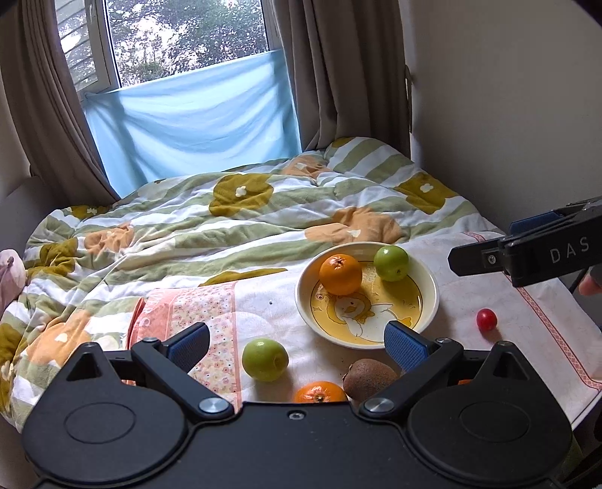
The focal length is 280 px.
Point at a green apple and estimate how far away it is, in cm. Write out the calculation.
Location: (391, 262)
Opposite edges: (390, 281), (392, 245)
Apparent size = √((392 - 390)² + (281 - 245)²) = 36 px
Real size ≈ 5.4 cm
Depth = focal length · real size / apparent size = 280 · 5.4 / 36 = 42.0 cm
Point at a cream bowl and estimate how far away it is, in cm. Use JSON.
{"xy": [429, 297], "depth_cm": 36.0}
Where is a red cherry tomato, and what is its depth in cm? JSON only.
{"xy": [486, 319], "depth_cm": 31.5}
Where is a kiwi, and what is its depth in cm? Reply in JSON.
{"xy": [370, 377], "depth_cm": 27.3}
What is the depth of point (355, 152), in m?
1.170
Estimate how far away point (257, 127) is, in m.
1.441
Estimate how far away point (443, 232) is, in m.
0.745
